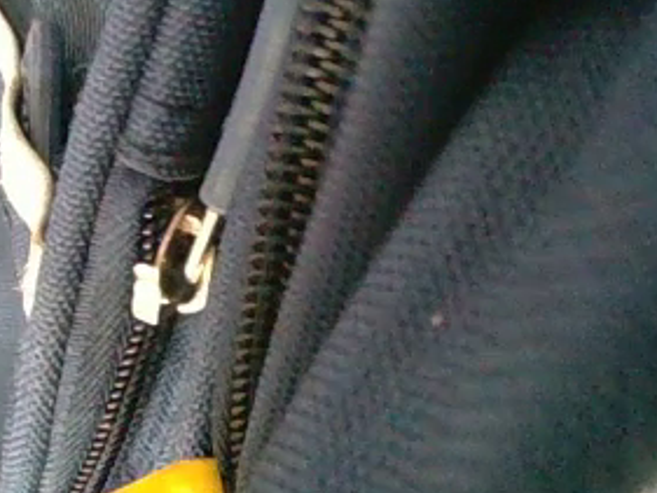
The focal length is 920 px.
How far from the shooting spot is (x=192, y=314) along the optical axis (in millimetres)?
103

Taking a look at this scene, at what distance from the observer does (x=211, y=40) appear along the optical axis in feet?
0.321

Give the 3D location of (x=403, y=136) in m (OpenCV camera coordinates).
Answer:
(0.006, -0.009, 0.074)

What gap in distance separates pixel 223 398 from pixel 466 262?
35mm

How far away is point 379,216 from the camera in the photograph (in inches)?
2.99

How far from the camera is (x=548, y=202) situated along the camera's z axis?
65 mm

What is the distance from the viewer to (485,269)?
0.066 m

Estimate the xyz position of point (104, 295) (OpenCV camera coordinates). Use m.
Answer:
(-0.027, 0.006, 0.108)

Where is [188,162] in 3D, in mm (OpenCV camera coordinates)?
(-16, -10, 102)

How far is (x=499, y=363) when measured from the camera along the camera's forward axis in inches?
2.50

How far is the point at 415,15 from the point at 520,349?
27mm

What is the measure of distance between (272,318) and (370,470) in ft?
0.075

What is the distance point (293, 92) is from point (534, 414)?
37mm

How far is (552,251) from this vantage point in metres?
0.063

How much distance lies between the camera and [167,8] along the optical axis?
0.099 m

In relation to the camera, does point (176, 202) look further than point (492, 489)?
Yes

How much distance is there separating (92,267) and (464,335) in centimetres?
5.8

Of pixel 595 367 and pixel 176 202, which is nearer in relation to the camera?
pixel 595 367

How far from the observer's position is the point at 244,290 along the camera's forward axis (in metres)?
0.089
